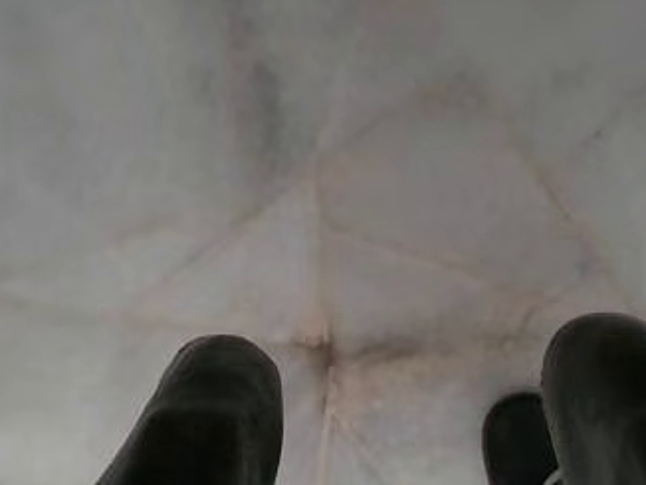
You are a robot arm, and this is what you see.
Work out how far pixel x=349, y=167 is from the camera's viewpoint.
The camera is 0.630m from pixel x=349, y=167.
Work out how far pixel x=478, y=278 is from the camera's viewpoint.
The camera is 0.613m from pixel x=478, y=278.
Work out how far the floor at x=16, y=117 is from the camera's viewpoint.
The camera is 0.670m from the floor at x=16, y=117.
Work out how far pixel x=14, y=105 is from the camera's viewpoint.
The camera is 0.671m from pixel x=14, y=105.
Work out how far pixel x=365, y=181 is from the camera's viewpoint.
The camera is 0.628m from pixel x=365, y=181.
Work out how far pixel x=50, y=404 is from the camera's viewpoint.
The camera is 0.658m from pixel x=50, y=404.
